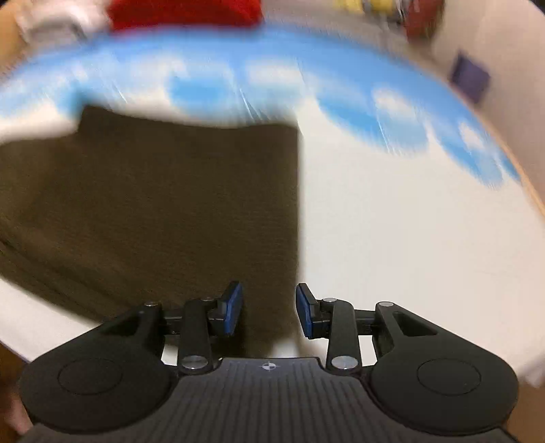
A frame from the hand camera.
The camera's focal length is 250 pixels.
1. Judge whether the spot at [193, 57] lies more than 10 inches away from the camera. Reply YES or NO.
YES
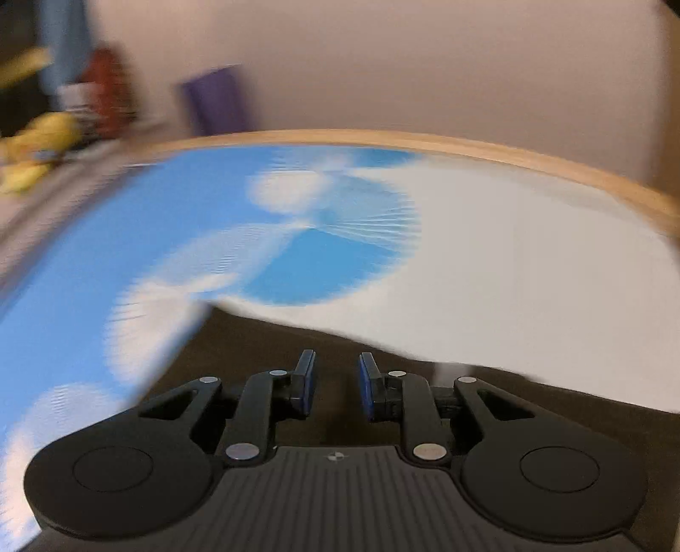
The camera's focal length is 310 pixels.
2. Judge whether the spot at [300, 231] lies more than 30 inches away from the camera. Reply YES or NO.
NO
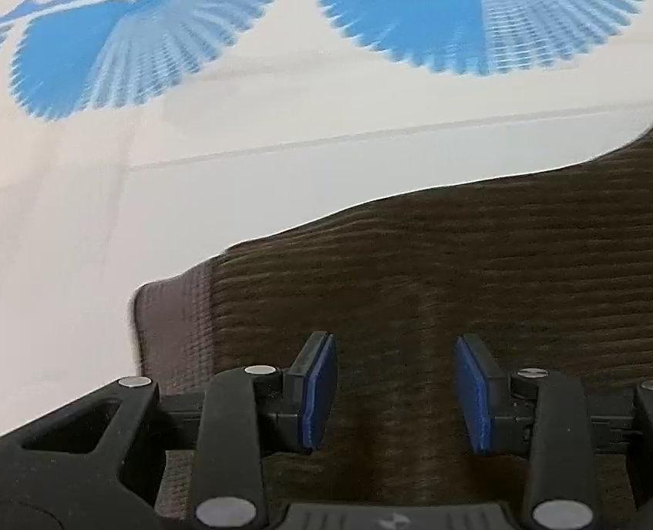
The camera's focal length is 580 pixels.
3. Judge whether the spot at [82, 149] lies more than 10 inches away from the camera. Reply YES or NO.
YES
